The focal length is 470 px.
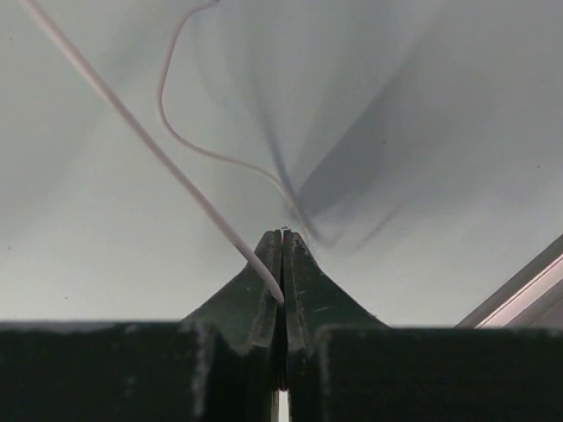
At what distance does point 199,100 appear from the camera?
0.141 m

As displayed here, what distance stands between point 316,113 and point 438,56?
0.039 meters

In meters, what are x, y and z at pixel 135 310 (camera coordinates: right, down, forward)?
(-0.056, 0.038, 0.181)

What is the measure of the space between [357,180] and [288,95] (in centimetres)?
3.7

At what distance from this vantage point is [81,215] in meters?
0.159

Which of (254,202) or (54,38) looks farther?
(254,202)

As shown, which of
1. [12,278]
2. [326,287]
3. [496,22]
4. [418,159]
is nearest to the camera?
[326,287]

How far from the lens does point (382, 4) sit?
0.414 feet

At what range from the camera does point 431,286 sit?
17.6 centimetres

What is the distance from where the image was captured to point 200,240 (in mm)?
164

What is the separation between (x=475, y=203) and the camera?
0.158 meters

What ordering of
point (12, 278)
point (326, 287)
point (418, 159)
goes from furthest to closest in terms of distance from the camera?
1. point (12, 278)
2. point (418, 159)
3. point (326, 287)

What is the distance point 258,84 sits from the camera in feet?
0.453

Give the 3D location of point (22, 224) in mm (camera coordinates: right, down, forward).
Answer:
(-90, 5, 162)

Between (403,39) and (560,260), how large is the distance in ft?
0.349

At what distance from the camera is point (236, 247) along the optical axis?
0.162 metres

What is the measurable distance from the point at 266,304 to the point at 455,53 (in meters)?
0.094

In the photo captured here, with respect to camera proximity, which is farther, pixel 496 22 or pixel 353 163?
pixel 353 163

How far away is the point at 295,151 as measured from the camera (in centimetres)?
14.9

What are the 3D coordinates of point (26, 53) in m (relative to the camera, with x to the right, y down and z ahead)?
(-0.075, -0.046, 0.134)

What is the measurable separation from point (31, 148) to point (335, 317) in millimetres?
119

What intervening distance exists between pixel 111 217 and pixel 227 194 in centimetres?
4.0
